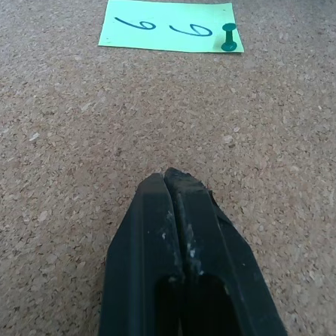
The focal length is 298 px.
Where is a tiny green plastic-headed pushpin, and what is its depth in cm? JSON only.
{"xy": [228, 38], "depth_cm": 15.4}
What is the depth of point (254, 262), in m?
0.067
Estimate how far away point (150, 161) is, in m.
0.114
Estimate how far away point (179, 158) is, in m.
0.116
